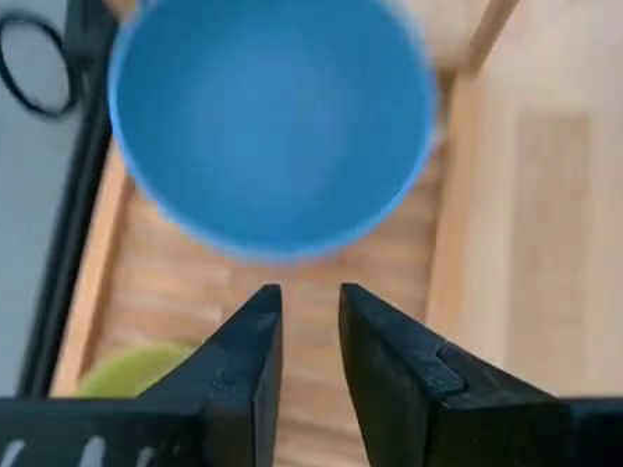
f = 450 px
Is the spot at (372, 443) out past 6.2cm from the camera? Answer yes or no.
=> yes
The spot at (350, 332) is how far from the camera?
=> About 9.5cm from the camera.
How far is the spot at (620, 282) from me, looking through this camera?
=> 30.2cm or so.
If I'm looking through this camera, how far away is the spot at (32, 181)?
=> About 125.7cm.
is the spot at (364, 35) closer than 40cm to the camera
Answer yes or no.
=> yes
